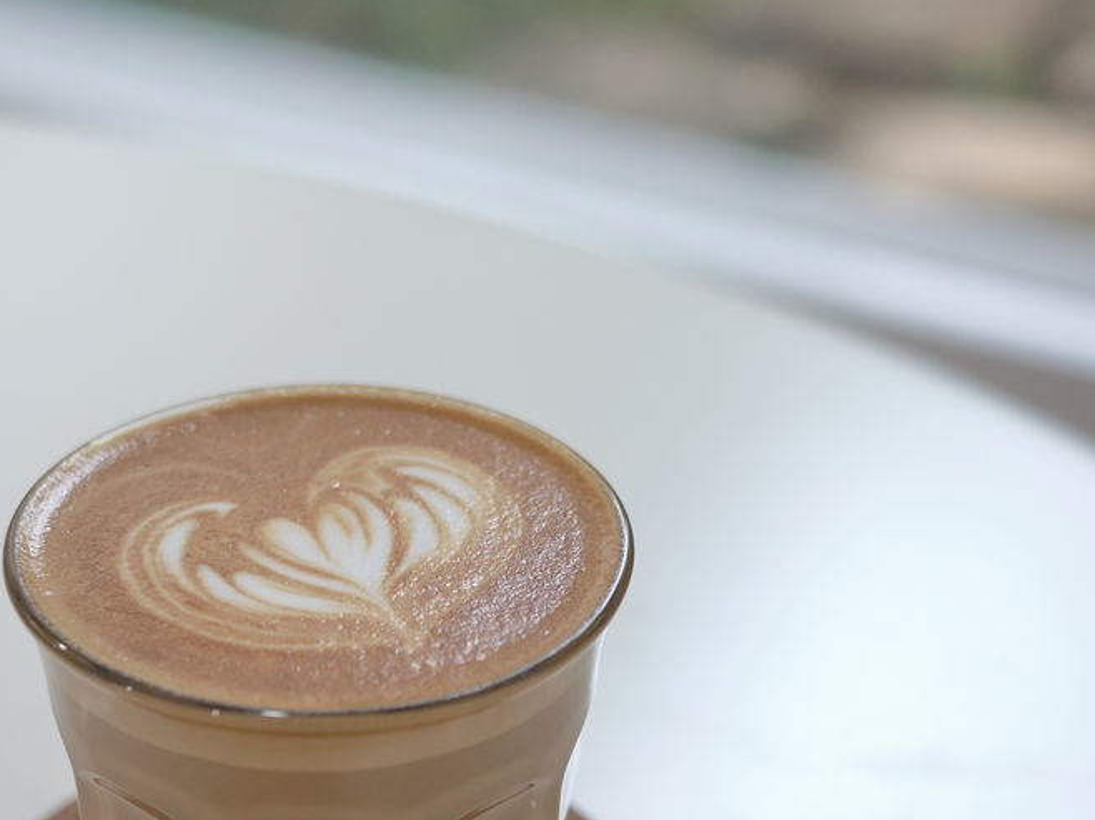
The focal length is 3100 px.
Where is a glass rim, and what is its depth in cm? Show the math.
Position in the image: (310, 714)
Endpoints: (7, 581), (633, 564)
Span in the image = √((633 - 7)² + (581 - 564)²) = 626 px
True span ≈ 8.5 cm
Distance = focal length × true span / span in the image = 3100 × 8.5 / 626 = 42.1 cm
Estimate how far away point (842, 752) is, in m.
0.544
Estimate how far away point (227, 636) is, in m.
0.427
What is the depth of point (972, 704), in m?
0.557
